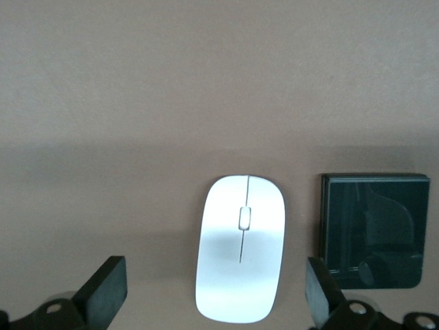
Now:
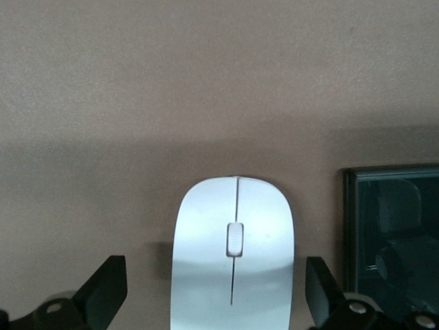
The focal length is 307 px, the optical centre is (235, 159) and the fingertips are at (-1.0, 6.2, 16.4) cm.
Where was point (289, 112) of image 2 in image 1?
[286, 132]
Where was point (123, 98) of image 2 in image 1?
[168, 116]
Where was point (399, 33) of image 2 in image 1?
[364, 82]
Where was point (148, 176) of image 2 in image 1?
[184, 172]
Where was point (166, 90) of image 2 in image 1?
[201, 113]
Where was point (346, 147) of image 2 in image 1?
[324, 158]
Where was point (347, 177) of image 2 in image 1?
[324, 180]
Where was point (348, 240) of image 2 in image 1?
[323, 225]
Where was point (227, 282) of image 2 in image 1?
[238, 246]
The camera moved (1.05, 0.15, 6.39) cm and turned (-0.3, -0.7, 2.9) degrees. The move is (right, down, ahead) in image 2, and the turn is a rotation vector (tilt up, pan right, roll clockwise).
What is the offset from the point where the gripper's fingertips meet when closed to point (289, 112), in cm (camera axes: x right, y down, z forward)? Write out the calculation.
In image 1: (286, 132)
Lens distortion: small
With the camera's turn undone = (286, 132) rotated by (0.3, 0.7, -2.9) degrees = (288, 128)
Disparity in y = 128 - 112 = 16 px
Pixels from centre = 128 - 159 = -31 px
Depth = (focal length * move down - pixels from centre * move ahead) / disparity = (307 * 0.15 - (-31) * 6.39) / 16 = (46.05 - (-198.09)) / 16 = 244.14 / 16 = 15.3 cm
Right of the camera = (x - centre x) * depth / focal length = (289 - 235) * 15.3 / 307 = 2.7 cm
Down from the camera = (y - centre y) * depth / focal length = (112 - 159) * 15.3 / 307 = -2.3 cm
From the fingertips = (right, down, depth) - fingertips = (2.7, -2.3, 15.3) - (-1.0, 6.2, 16.4) = (3.7, -8.5, -1.1) cm
Between the fingers? no
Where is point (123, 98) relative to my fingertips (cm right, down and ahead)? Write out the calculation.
In image 1: (168, 116)
Lens distortion: small
With the camera's turn undone = (168, 116) rotated by (0.3, 0.7, -2.9) degrees = (170, 118)
Disparity in x = 170 - 123 = 47 px
Pixels from centre = 170 - 235 = -65 px
Depth = (focal length * move right - pixels from centre * move ahead) / disparity = (307 * 1.05 - (-65) * 6.39) / 47 = (322.35 - (-415.35)) / 47 = 737.7 / 47 = 15.7 cm
Right of the camera = (x - centre x) * depth / focal length = (123 - 235) * 15.7 / 307 = -5.7 cm
Down from the camera = (y - centre y) * depth / focal length = (98 - 159) * 15.7 / 307 = -3.1 cm
From the fingertips = (right, down, depth) - fingertips = (-5.7, -3.1, 15.7) - (-1.0, 6.2, 16.4) = (-4.7, -9.3, -0.7) cm
Between the fingers? no
